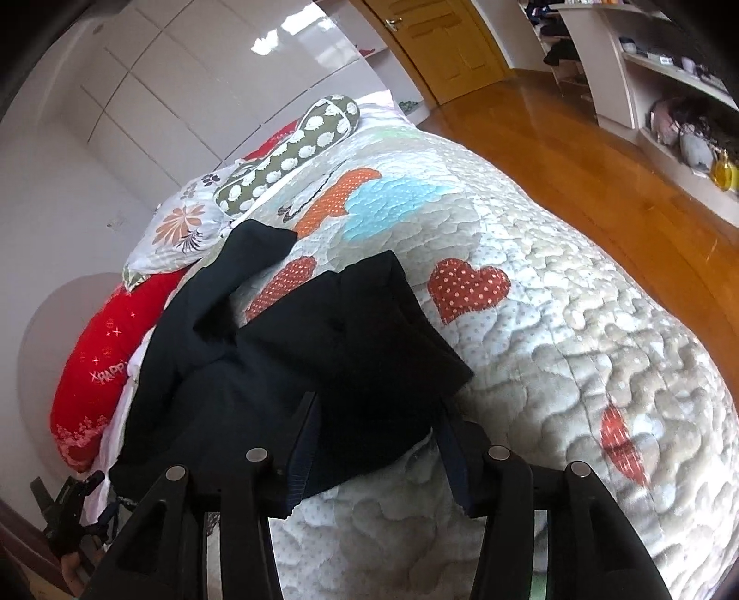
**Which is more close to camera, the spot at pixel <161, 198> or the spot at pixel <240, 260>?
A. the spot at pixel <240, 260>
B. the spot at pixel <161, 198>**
A. the spot at pixel <240, 260>

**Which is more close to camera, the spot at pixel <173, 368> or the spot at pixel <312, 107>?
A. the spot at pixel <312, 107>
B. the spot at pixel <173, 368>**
B. the spot at pixel <173, 368>

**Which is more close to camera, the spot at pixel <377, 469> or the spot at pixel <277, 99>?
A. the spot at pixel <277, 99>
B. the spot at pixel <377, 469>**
B. the spot at pixel <377, 469>

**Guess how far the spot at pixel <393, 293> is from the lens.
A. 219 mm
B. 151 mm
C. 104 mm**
B. 151 mm

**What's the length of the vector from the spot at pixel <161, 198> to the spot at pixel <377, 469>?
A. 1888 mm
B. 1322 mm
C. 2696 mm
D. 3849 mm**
C. 2696 mm

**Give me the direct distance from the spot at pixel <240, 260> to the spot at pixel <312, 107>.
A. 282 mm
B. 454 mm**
B. 454 mm

